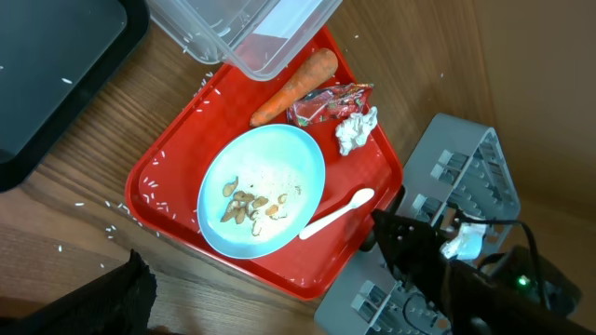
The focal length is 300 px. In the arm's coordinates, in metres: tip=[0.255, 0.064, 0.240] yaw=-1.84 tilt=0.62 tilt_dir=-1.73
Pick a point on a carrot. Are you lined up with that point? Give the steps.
Carrot: pixel (318, 69)
Going straight down, the gripper lands at: (144, 118)
Offset right in the image ~ 0.186 m
Offset up in the image ~ 0.040 m
Image right, in the arm's axes = (cos(yaw), sin(yaw)) = (cos(-1.84), sin(-1.84)) = (-0.266, -0.964)
Image up, in the arm's axes = (-sin(yaw), cos(yaw)) = (0.964, -0.266)
Move = offset right * image right + offset up * image up = 0.186 * (-0.266, -0.964) + 0.040 * (0.964, -0.266) = (-0.011, -0.190) m
Goal = tip + move = (0.255, 0.064) + (-0.011, -0.190) = (0.244, -0.126) m
Distance to move = sqrt((-0.011)**2 + (-0.190)**2) = 0.190 m
Lined up (within 0.02 m)? 0.190 >= 0.02, so no
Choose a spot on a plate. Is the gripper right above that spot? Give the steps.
Plate: pixel (276, 148)
Going straight down, the gripper lands at: (144, 118)
Offset right in the image ~ 0.143 m
Offset up in the image ~ -0.056 m
Image right, in the arm's axes = (cos(yaw), sin(yaw)) = (cos(-1.84), sin(-1.84)) = (-0.266, -0.964)
Image up, in the arm's axes = (-sin(yaw), cos(yaw)) = (0.964, -0.266)
Move = offset right * image right + offset up * image up = 0.143 * (-0.266, -0.964) + (-0.056) * (0.964, -0.266) = (-0.092, -0.123) m
Goal = tip + move = (0.255, 0.064) + (-0.092, -0.123) = (0.163, -0.059) m
Distance to move = sqrt((-0.092)**2 + (-0.123)**2) = 0.154 m
Lined up (within 0.02 m)? 0.154 >= 0.02, so no
